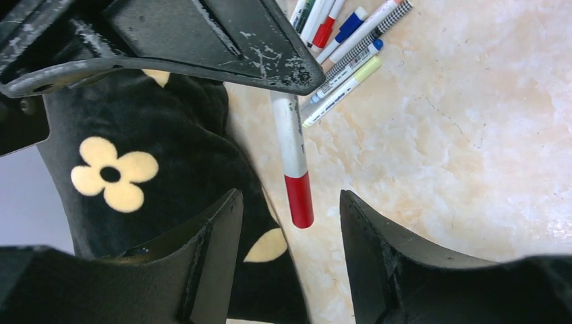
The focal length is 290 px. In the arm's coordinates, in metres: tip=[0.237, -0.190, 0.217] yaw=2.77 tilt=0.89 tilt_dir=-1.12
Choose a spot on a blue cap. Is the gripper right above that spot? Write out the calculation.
Blue cap: pixel (378, 43)
Where the gripper would land: (291, 199)
Gap right in the picture ≈ -0.056 m (as if seen from straight overhead; perspective puts the point's pixel right of the landing spot)
Gap up in the picture ≈ 0.089 m
Picture right, in the arm's axes = (cos(yaw), sin(yaw)) = (cos(2.77), sin(2.77)) = (-0.932, 0.363)
Picture up, in the arm's axes = (-sin(yaw), cos(yaw)) = (-0.363, -0.932)
Move = gap right · picture right + gap up · picture up = -0.056 · (-0.932, 0.363) + 0.089 · (-0.363, -0.932) = (0.020, -0.103) m
New position = tip + move = (0.237, -0.190) + (0.020, -0.103) = (0.257, -0.293) m
Distance to move = √(0.020² + (-0.103)²) = 0.105 m
Lined up (within 0.02 m)? 0.105 ≥ 0.02, so no
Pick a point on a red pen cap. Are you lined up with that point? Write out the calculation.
Red pen cap: pixel (324, 30)
Where the gripper would land: (291, 199)
Gap right in the picture ≈ -0.121 m (as if seen from straight overhead; perspective puts the point's pixel right of the landing spot)
Gap up in the picture ≈ 0.105 m
Picture right, in the arm's axes = (cos(yaw), sin(yaw)) = (cos(2.77), sin(2.77)) = (-0.932, 0.363)
Picture up, in the arm's axes = (-sin(yaw), cos(yaw)) = (-0.363, -0.932)
Move = gap right · picture right + gap up · picture up = -0.121 · (-0.932, 0.363) + 0.105 · (-0.363, -0.932) = (0.075, -0.142) m
New position = tip + move = (0.237, -0.190) + (0.075, -0.142) = (0.312, -0.332) m
Distance to move = √(0.075² + (-0.142)²) = 0.161 m
Lined up (within 0.02 m)? 0.161 ≥ 0.02, so no
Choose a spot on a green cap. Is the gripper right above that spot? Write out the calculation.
Green cap: pixel (370, 67)
Where the gripper would land: (291, 199)
Gap right in the picture ≈ -0.062 m (as if seen from straight overhead; perspective puts the point's pixel right of the landing spot)
Gap up in the picture ≈ 0.066 m
Picture right, in the arm's axes = (cos(yaw), sin(yaw)) = (cos(2.77), sin(2.77)) = (-0.932, 0.363)
Picture up, in the arm's axes = (-sin(yaw), cos(yaw)) = (-0.363, -0.932)
Move = gap right · picture right + gap up · picture up = -0.062 · (-0.932, 0.363) + 0.066 · (-0.363, -0.932) = (0.034, -0.084) m
New position = tip + move = (0.237, -0.190) + (0.034, -0.084) = (0.271, -0.274) m
Distance to move = √(0.034² + (-0.084)²) = 0.091 m
Lined up (within 0.02 m)? 0.091 ≥ 0.02, so no
